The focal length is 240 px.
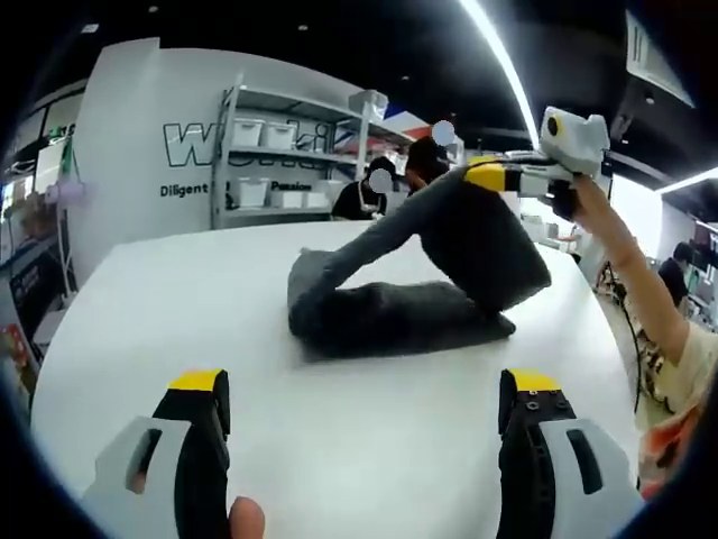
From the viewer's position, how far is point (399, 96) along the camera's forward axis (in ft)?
10.35

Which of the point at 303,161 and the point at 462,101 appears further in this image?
the point at 462,101

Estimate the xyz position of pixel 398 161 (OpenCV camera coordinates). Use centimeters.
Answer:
(50.1, -150.5, 304.2)

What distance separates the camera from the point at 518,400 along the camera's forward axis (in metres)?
0.07

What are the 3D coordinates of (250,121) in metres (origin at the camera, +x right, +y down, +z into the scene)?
(-0.930, -1.227, 1.541)

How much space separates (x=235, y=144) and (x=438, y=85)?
3.09 m

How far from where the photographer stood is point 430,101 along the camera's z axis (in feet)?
10.79

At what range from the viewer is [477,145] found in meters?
4.90

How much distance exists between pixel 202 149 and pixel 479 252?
2589 mm

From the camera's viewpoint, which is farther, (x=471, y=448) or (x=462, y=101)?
(x=462, y=101)

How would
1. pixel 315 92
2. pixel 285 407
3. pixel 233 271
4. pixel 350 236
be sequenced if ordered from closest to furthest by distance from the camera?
pixel 285 407, pixel 233 271, pixel 350 236, pixel 315 92

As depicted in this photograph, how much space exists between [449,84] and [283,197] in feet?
9.88

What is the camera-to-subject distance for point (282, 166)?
2484 mm

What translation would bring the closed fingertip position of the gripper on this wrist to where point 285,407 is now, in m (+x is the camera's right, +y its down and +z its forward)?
(-0.059, 0.059, 0.037)

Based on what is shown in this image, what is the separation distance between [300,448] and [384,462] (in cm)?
5.9

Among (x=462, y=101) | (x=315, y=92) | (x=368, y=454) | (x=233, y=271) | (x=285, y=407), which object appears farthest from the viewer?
(x=462, y=101)

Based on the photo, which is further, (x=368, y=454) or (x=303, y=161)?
(x=303, y=161)

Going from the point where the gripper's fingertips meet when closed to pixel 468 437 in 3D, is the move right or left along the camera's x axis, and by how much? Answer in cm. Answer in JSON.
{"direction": "right", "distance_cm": 8.6}

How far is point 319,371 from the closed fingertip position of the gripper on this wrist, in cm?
10.4

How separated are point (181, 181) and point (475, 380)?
8.570 ft

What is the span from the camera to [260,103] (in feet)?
5.88

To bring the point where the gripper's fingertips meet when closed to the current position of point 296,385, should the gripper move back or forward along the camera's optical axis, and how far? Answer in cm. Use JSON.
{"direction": "forward", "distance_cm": 6.2}

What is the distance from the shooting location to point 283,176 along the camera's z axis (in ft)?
8.33

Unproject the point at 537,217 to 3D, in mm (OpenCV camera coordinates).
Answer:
(2650, -793, 2828)

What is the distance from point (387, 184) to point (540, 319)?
1.60 meters

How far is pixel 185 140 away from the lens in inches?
62.62

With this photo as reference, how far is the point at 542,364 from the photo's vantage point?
22.0 centimetres
